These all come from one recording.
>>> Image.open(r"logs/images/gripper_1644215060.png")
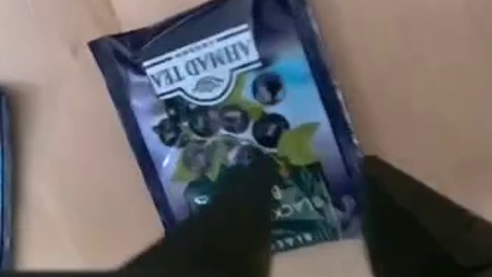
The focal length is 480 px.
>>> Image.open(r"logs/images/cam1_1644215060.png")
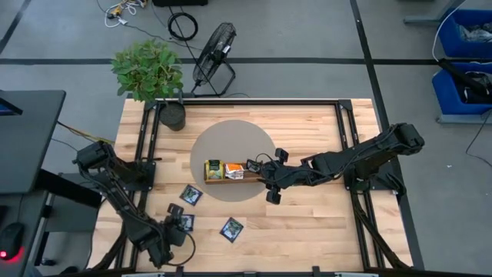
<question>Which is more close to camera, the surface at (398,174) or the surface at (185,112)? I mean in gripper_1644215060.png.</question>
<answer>The surface at (398,174)</answer>
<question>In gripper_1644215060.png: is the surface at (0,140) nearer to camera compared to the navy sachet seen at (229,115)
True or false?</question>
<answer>False</answer>
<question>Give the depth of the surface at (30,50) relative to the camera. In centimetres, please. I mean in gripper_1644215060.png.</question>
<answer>15 cm</answer>
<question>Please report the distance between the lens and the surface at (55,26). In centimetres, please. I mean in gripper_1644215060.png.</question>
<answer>15 cm</answer>
